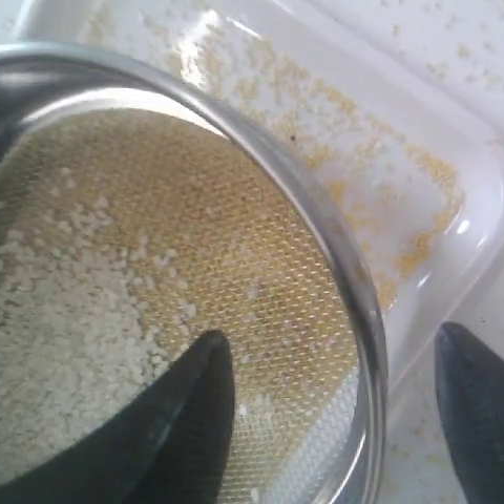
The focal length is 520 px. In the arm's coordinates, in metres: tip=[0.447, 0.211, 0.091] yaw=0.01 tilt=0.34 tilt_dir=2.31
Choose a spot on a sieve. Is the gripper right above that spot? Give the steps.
Sieve: at (72, 104)
Spot straight below the gripper: (365, 307)
Error right in the image ≈ -0.104 m
Error up in the image ≈ 0.070 m
Image right, in the arm's axes = (cos(yaw), sin(yaw)) = (cos(0.01), sin(0.01)) = (1.000, 0.010)
Image up, in the arm's axes = (-sin(yaw), cos(yaw)) = (-0.010, 1.000)
Move = error right × image right + error up × image up = -0.104 × (1.000, 0.010) + 0.070 × (-0.010, 1.000) = (-0.105, 0.069) m
Target = tip + move = (0.447, 0.211) + (-0.105, 0.069) = (0.342, 0.280) m
Length of the move = √((-0.105)² + 0.069²) = 0.126 m
Lined up (within 0.02 m)? 0.126 ≥ 0.02, so no
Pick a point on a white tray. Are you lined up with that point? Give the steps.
White tray: at (338, 95)
Spot straight below the gripper: (365, 307)
Error right in the image ≈ -0.011 m
Error up in the image ≈ 0.074 m
Image right, in the arm's axes = (cos(yaw), sin(yaw)) = (cos(0.01), sin(0.01)) = (1.000, 0.010)
Image up, in the arm's axes = (-sin(yaw), cos(yaw)) = (-0.010, 1.000)
Move = error right × image right + error up × image up = -0.011 × (1.000, 0.010) + 0.074 × (-0.010, 1.000) = (-0.012, 0.074) m
Target = tip + move = (0.447, 0.211) + (-0.012, 0.074) = (0.435, 0.285) m
Length of the move = √((-0.012)² + 0.074²) = 0.075 m
Lined up (within 0.02 m)? 0.075 ≥ 0.02, so no
